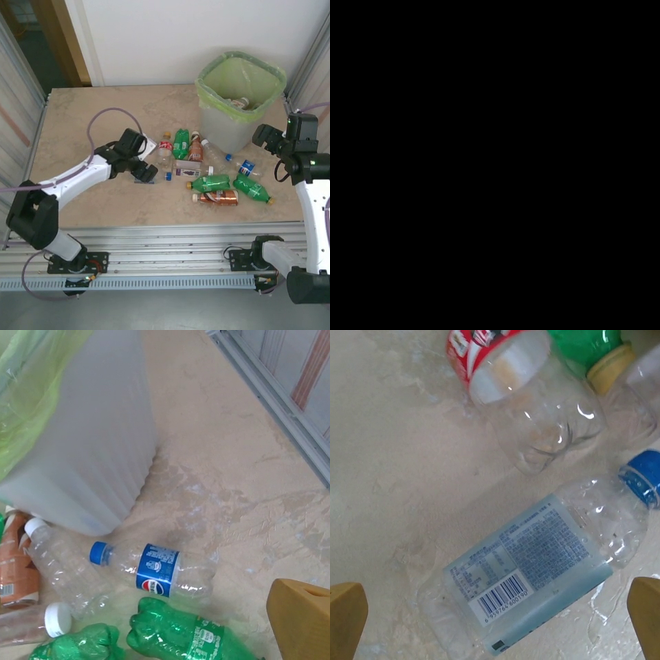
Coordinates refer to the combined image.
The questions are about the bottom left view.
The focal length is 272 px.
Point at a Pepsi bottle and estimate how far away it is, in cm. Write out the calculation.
Location: (160, 569)
Edge pixels: (89, 557), (211, 583)
Apparent size = √((211 − 89)² + (583 − 557)²) = 125 px
Actual size ≈ 15.5 cm
Distance from the camera = focal length × actual size ÷ apparent size = 272 × 15.5 ÷ 125 = 33.7 cm
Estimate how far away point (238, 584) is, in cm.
33.9
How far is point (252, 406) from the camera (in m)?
0.425
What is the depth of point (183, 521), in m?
0.386
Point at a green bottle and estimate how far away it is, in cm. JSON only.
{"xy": [188, 636], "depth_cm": 28.2}
